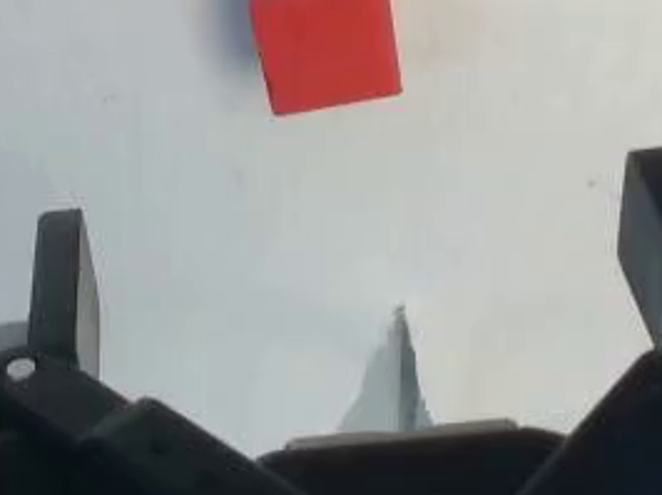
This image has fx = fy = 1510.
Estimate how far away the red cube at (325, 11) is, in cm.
51.8
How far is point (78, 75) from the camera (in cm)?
61.2
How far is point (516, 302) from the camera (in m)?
0.693
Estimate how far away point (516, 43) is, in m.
0.598
